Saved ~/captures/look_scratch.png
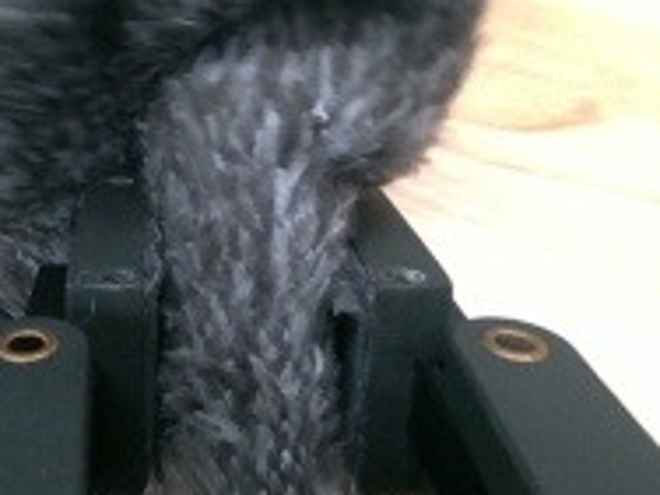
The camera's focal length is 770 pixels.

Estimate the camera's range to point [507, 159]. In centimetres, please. 17.6 centimetres.
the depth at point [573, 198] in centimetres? 17.3 centimetres.
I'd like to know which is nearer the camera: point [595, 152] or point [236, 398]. Point [236, 398].
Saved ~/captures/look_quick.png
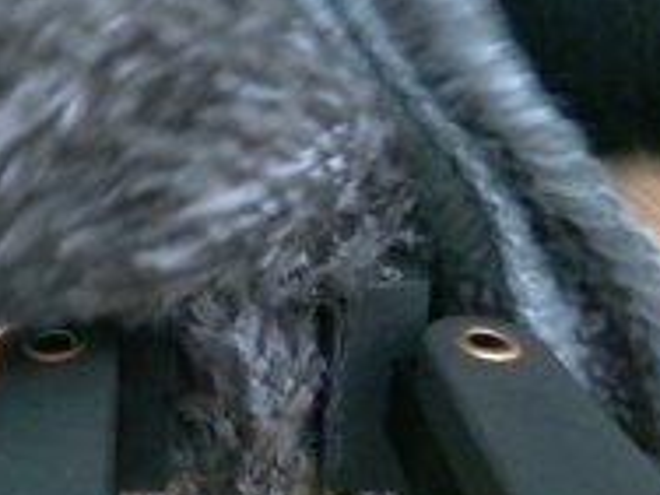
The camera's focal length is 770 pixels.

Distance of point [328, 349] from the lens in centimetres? 8.2 centimetres.
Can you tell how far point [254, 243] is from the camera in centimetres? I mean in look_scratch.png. 7.7 centimetres.
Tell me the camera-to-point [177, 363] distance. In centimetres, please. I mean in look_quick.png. 7.8 centimetres.
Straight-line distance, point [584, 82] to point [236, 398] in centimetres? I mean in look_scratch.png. 13.3 centimetres.
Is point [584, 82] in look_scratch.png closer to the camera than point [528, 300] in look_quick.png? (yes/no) No.
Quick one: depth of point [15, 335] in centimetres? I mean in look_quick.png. 7.1 centimetres.
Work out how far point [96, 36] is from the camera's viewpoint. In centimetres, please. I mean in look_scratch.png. 7.8 centimetres.
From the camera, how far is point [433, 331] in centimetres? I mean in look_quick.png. 7.9 centimetres.
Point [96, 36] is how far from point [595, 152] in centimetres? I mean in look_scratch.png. 12.7 centimetres.
